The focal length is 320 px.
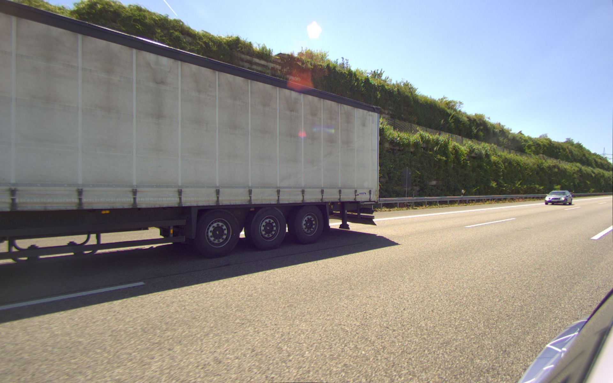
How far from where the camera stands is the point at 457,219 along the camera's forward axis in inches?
574

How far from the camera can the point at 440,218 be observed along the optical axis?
15.0 metres

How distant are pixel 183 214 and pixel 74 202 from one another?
2041mm

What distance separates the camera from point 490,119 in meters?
59.5

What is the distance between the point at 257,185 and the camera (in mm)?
7236

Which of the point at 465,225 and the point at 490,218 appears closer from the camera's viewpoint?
the point at 465,225

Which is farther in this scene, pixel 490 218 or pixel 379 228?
pixel 490 218

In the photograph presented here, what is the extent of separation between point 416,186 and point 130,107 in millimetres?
27368

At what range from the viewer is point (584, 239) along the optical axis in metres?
9.20

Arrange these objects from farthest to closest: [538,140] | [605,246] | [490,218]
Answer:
[538,140] > [490,218] > [605,246]

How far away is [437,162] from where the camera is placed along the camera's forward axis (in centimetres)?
3261

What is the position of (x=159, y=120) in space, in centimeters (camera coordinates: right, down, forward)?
(-266, -119, 587)

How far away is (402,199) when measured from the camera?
2224 centimetres

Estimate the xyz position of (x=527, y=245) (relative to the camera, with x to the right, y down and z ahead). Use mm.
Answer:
(5763, 1426, 8111)

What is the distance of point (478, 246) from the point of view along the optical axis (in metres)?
8.03

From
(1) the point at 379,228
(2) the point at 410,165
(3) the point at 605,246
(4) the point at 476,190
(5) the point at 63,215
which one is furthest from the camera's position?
(4) the point at 476,190

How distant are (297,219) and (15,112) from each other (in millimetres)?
6080

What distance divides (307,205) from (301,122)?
7.06 ft

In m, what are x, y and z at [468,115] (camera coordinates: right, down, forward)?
(27.71, -11.67, 52.76)

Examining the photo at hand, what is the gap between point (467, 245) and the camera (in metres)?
8.14

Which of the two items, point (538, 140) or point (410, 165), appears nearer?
point (410, 165)

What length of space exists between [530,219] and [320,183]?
12.0m

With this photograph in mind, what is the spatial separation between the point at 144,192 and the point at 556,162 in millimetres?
83510
